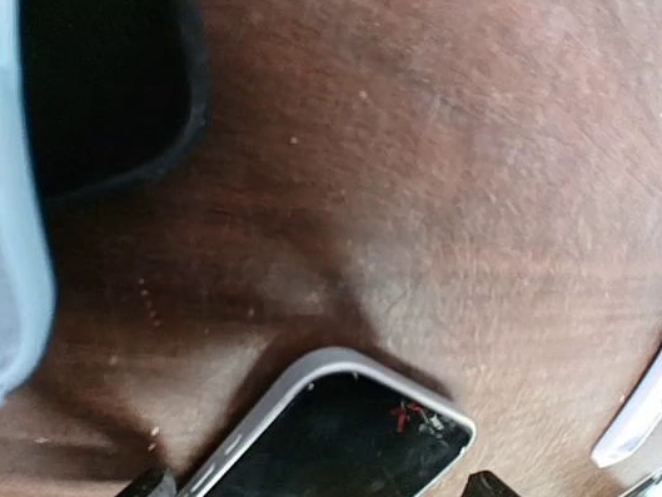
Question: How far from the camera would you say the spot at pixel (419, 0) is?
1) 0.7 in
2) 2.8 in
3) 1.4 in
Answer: 2

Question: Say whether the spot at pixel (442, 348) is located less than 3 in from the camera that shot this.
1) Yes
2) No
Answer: 2

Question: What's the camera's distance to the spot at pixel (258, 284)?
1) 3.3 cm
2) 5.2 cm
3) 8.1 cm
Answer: 3

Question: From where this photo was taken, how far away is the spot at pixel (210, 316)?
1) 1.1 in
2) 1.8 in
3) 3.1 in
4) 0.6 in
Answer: 3

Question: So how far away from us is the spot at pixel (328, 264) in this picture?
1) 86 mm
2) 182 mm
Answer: 1

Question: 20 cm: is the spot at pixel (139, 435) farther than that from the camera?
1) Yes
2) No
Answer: 2

